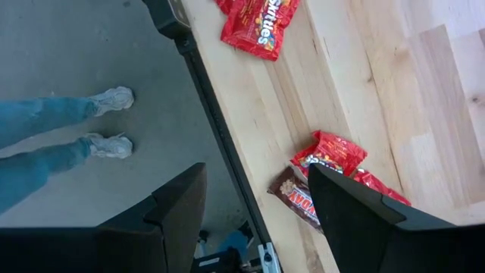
the red pack near <260, 17> depth (cm): 27.6
vertical error from the gripper axis to the red pack near <260, 17>, wrist view (cm): 8.2 up
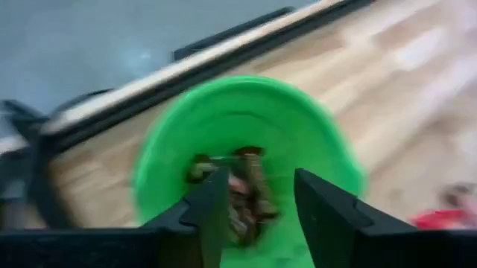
the green bucket near <239, 112> depth (cm): 22.9
